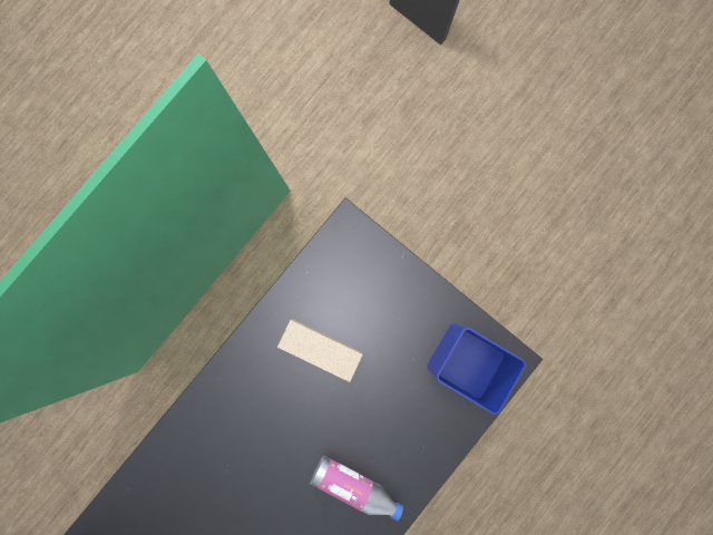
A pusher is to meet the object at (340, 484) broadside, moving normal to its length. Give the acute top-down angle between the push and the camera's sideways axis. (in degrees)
64 deg
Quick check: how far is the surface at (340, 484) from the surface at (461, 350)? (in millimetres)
367 mm
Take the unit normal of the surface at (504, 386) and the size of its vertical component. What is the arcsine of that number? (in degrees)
0 deg
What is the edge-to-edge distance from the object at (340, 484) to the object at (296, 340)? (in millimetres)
160 mm
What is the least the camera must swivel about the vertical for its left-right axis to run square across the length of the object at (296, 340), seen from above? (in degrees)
66 deg
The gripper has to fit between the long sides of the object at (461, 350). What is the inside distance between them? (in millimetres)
110 mm
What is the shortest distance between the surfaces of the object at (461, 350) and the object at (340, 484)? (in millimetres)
250 mm
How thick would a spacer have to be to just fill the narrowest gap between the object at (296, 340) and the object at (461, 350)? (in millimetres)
141 mm
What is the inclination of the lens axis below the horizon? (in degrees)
87 deg
